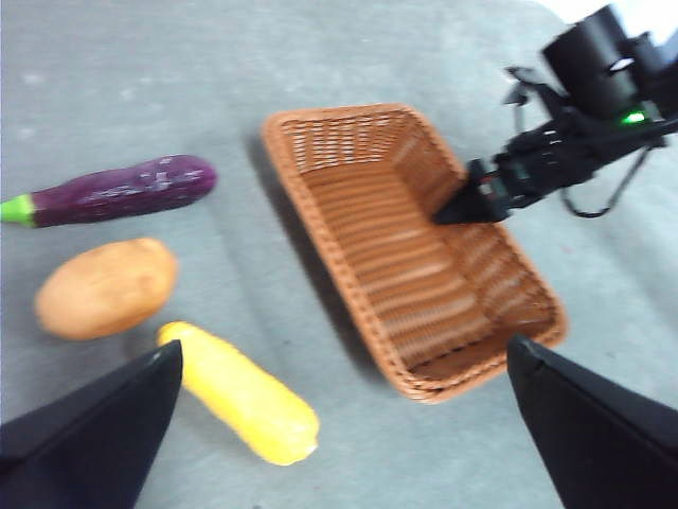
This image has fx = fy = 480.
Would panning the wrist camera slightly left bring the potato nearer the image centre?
yes

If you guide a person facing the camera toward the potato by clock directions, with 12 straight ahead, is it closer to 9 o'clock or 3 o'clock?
3 o'clock

